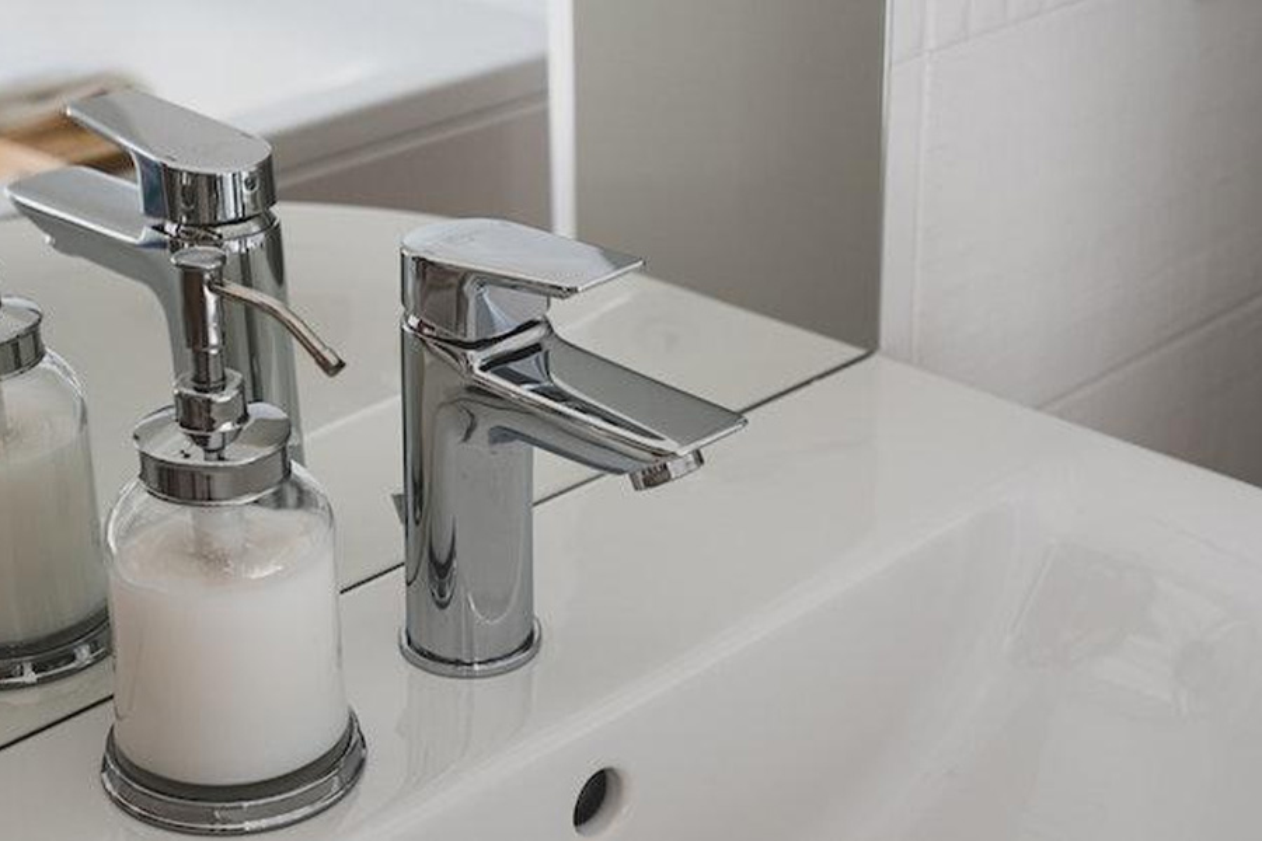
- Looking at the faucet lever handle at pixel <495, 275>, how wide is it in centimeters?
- approximately 4.0 centimetres
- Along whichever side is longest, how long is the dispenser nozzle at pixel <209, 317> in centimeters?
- approximately 6.5 centimetres
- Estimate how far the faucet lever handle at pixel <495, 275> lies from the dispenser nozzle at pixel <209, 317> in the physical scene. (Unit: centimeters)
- approximately 10.0 centimetres
